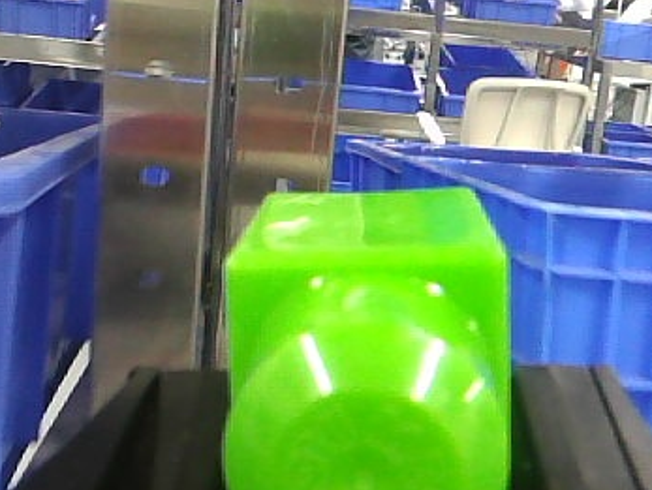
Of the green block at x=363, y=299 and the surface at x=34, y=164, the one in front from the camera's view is the green block at x=363, y=299.
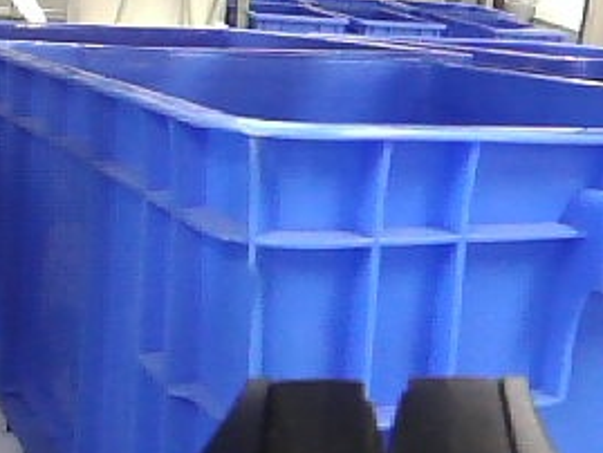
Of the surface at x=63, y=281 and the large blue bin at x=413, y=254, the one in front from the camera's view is the large blue bin at x=413, y=254.
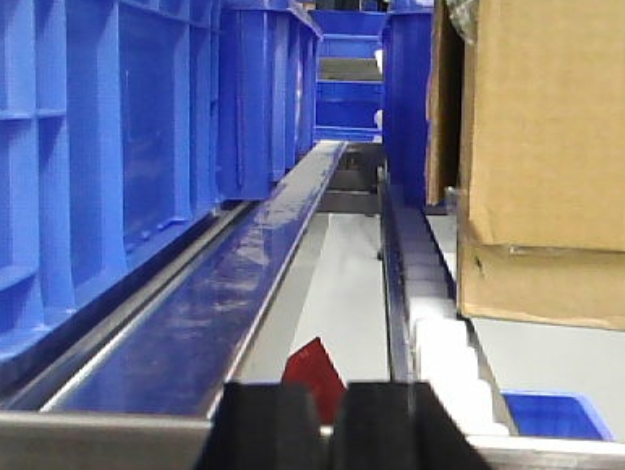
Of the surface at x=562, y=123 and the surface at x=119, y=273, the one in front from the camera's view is the surface at x=562, y=123.
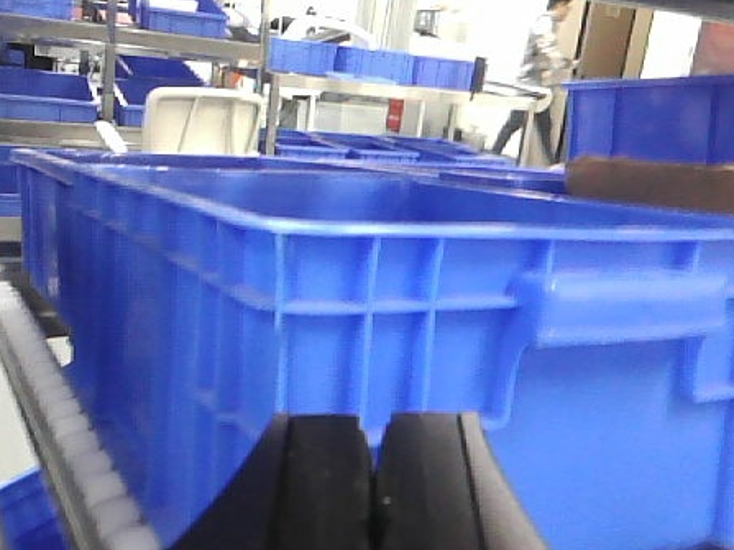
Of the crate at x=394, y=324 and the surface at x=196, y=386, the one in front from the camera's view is the crate at x=394, y=324.
